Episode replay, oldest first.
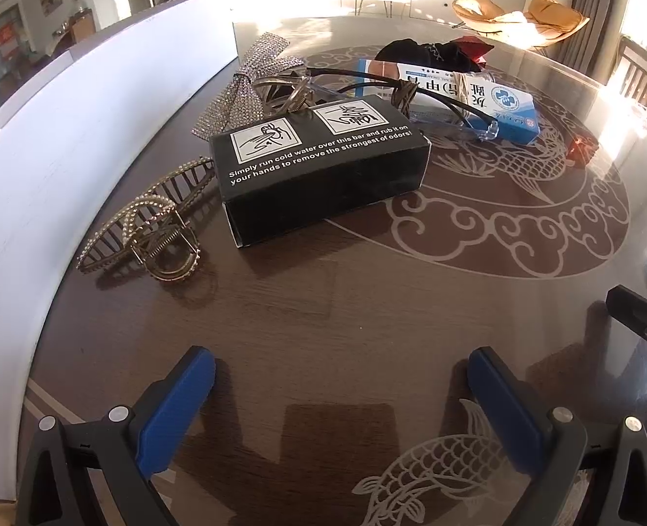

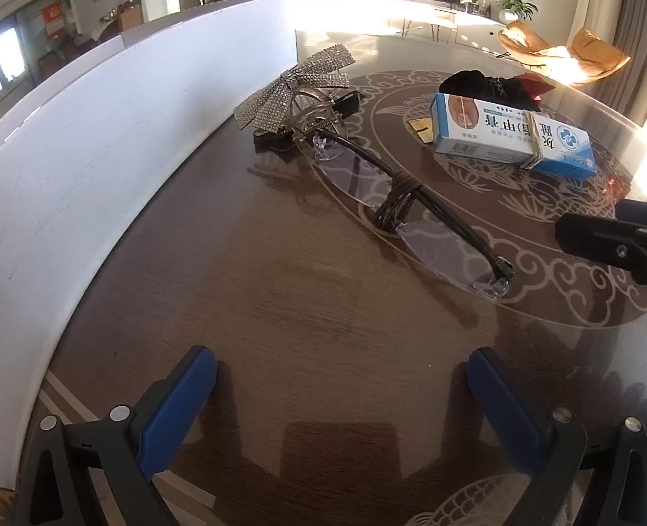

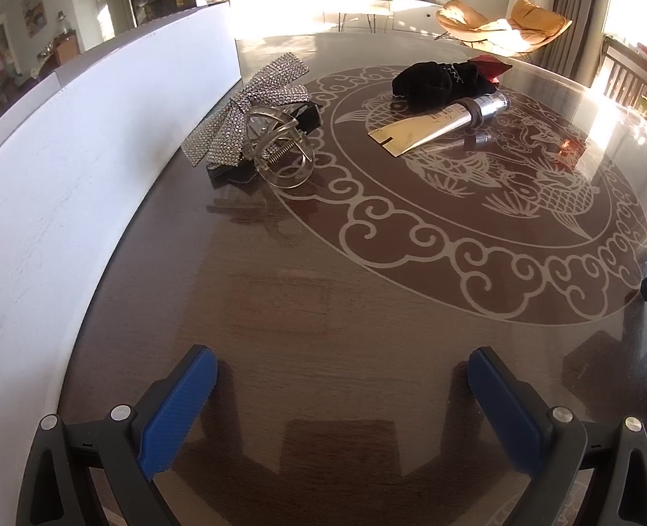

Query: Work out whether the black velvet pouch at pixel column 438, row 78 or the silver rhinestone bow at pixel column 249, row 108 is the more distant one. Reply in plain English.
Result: My answer is the black velvet pouch.
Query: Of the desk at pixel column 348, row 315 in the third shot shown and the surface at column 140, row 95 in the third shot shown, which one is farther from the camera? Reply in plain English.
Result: The surface at column 140, row 95 in the third shot shown is the more distant one.
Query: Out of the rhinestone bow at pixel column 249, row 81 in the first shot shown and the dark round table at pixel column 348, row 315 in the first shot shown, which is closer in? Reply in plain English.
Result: It looks like the dark round table is nearer.
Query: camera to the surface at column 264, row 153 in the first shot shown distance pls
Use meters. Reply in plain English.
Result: The camera is 0.125m from the surface at column 264, row 153 in the first shot shown.
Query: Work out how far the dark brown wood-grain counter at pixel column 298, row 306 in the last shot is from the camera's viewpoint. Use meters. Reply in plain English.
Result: I'd estimate 0.128m.
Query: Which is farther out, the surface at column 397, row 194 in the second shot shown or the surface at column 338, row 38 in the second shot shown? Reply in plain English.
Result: That would be the surface at column 338, row 38 in the second shot shown.
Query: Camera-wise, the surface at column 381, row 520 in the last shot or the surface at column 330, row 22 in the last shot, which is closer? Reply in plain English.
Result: Closer: the surface at column 381, row 520 in the last shot
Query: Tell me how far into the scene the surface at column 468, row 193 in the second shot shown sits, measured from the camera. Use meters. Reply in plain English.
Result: I'd say 0.164m.
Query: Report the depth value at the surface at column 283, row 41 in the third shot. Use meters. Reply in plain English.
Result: Its depth is about 0.384m.
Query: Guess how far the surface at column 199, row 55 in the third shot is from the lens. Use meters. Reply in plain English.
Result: That's 0.214m.
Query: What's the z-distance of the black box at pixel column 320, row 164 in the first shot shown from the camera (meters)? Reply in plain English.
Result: That's 0.119m.
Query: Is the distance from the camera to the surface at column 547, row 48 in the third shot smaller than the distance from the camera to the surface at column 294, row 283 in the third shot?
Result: no
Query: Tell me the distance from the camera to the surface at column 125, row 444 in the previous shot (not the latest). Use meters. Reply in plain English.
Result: Roughly 0.052m.
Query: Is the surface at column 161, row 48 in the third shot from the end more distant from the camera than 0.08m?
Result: yes
